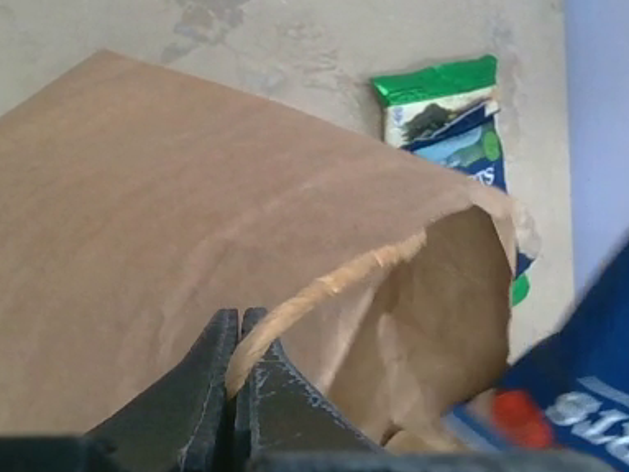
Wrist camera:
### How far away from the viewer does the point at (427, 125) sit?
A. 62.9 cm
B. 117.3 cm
A.

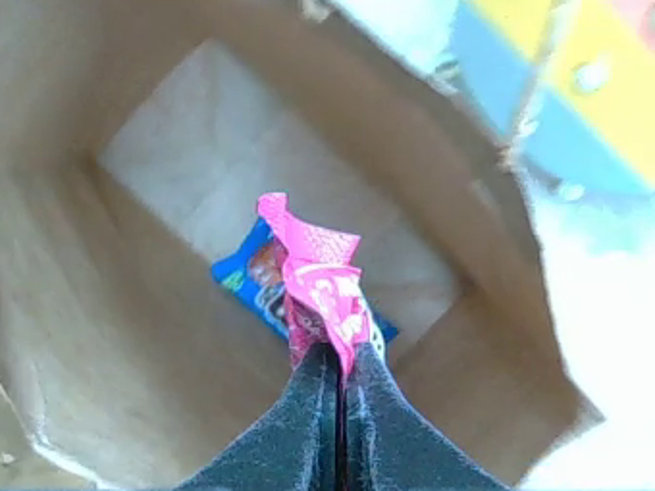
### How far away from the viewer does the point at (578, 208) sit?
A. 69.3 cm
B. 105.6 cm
A.

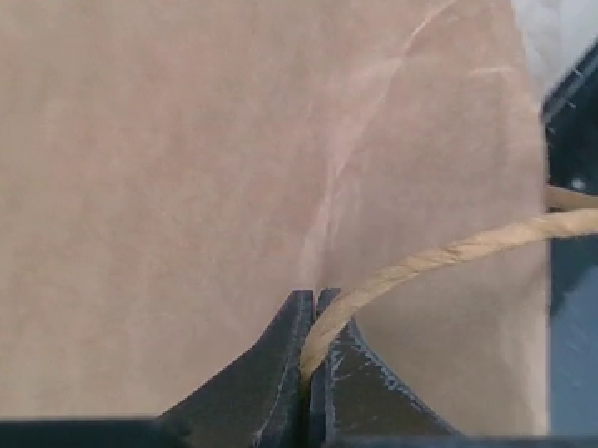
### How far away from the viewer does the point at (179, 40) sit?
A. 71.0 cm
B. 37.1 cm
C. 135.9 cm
B.

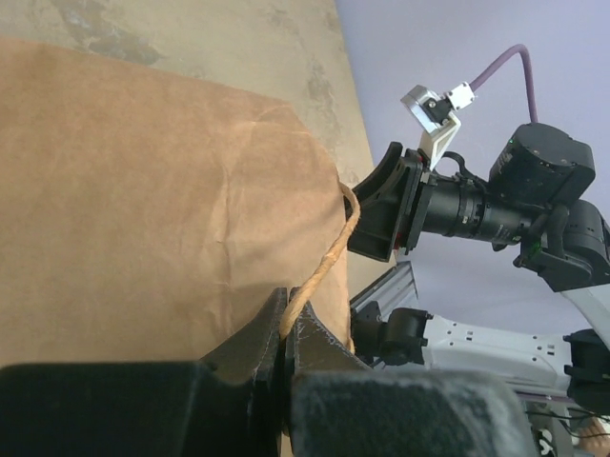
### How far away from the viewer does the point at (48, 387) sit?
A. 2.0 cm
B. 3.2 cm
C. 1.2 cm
B.

